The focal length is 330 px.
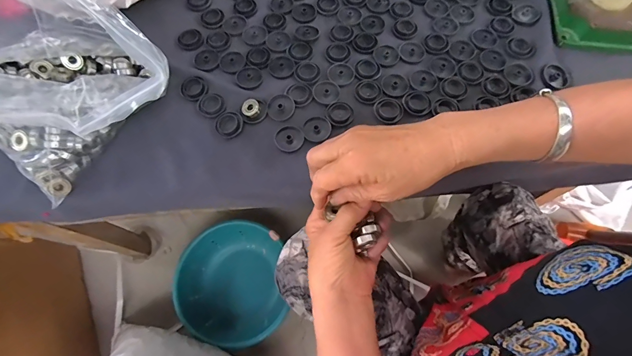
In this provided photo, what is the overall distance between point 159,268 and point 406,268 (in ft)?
1.998

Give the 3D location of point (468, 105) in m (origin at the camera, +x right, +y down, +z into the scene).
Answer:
(0.185, -0.088, 0.399)

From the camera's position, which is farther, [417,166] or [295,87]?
[295,87]

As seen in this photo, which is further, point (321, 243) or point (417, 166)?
point (321, 243)

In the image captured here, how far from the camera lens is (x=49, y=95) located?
1.112 feet

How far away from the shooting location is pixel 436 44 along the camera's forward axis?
43.2cm

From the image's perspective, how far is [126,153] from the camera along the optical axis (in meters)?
0.381

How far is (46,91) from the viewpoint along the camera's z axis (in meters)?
0.339

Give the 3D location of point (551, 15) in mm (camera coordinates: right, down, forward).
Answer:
(316, -218, 441)

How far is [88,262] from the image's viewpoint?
2.650 feet

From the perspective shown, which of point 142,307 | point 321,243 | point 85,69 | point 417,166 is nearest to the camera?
point 417,166

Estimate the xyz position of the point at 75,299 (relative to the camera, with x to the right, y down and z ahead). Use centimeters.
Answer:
(-54.5, 27.6, 74.6)

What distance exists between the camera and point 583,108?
0.831 ft

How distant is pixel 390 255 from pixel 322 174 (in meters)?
0.593

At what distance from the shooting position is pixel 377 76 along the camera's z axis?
41.9 cm

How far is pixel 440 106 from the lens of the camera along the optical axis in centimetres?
39.5

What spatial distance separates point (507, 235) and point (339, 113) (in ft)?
0.908

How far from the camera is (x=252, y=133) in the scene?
1.274 feet

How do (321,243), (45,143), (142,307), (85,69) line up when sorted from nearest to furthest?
(321,243) < (45,143) < (85,69) < (142,307)

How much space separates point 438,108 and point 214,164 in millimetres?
272

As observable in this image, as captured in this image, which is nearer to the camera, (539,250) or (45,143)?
(45,143)

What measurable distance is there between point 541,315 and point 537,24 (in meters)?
0.388

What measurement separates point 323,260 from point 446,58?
0.309 meters
